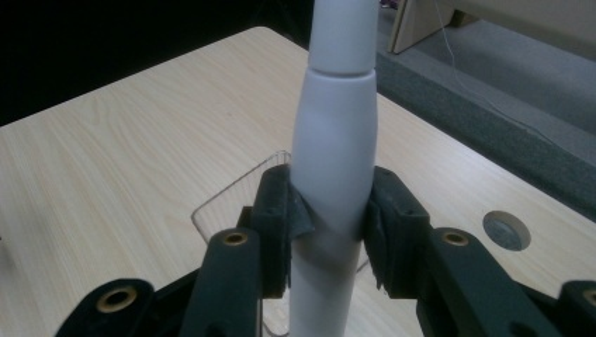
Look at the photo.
The camera sees point (62,306) at a depth of 280 mm.
Looking through the camera, point (405,322) is about 278 mm away.
Comparing how far point (534,139) and point (525,86) are from the camera, the farther is point (525,86).
Comparing how far point (114,207) and point (215,122) are from the camera, the farther is point (215,122).
Point (78,111) is at a depth of 442 mm.
